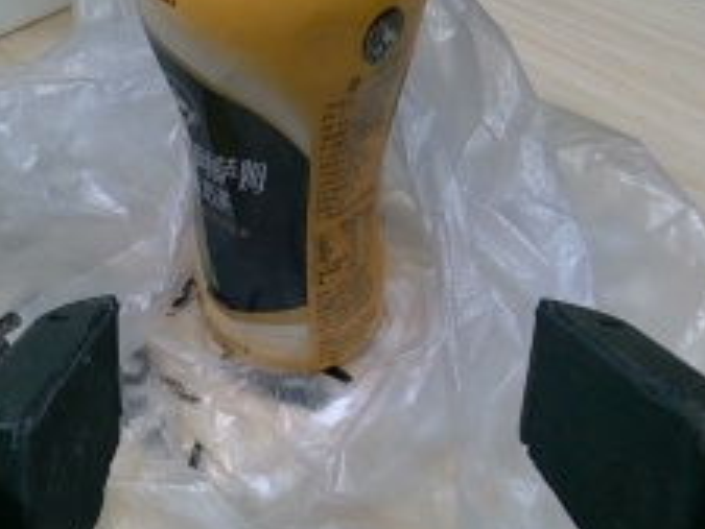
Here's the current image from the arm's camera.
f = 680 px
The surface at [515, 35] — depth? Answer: 0.340 m
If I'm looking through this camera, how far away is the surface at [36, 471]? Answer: 0.061 m
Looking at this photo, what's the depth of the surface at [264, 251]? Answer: 0.173 m
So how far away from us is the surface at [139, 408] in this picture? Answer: 0.196 m
